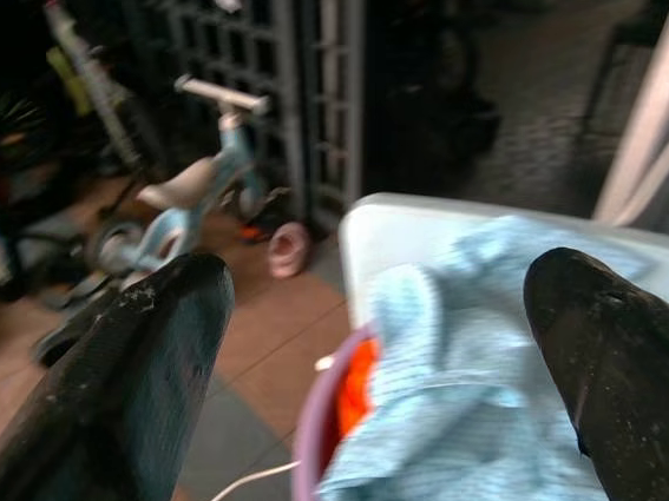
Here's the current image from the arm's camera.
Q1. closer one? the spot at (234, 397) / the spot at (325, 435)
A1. spot at (325, 435)

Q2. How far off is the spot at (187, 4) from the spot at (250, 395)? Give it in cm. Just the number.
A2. 103.1

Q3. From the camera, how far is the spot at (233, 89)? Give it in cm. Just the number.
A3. 135.4

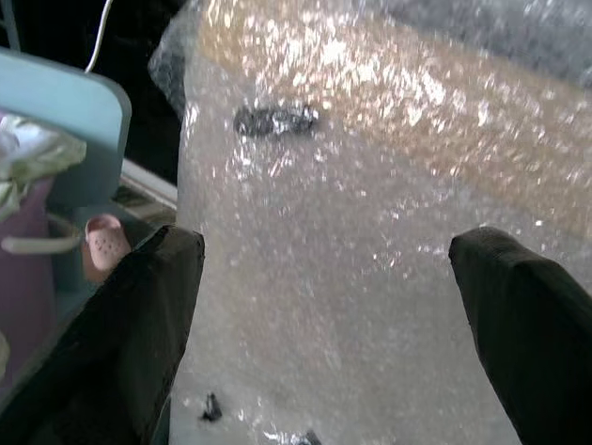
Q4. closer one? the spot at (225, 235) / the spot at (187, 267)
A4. spot at (187, 267)

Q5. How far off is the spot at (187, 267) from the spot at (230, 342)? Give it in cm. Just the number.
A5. 20.7

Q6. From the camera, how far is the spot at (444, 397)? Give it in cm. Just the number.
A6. 21.2

